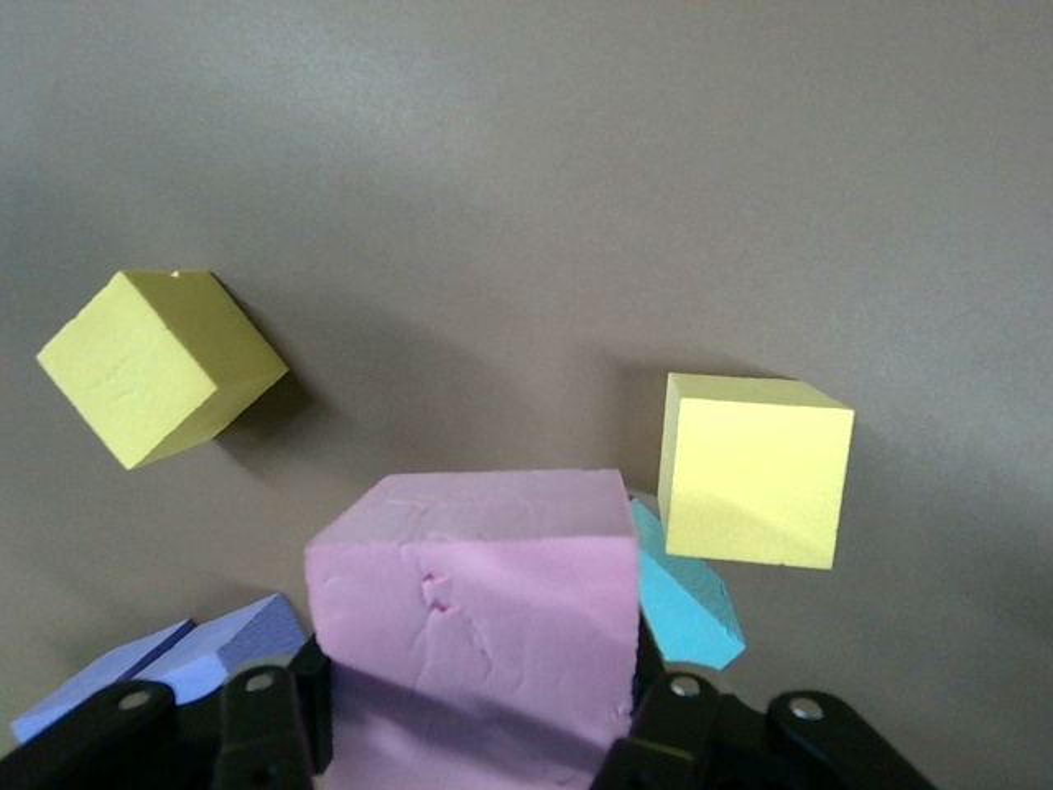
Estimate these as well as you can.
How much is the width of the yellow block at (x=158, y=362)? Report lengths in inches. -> 3 in
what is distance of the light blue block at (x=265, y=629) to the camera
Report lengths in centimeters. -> 32 cm
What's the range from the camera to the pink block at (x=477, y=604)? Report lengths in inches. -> 5 in
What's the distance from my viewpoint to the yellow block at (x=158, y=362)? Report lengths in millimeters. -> 259 mm
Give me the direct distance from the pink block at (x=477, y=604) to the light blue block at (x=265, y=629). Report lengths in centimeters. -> 25 cm
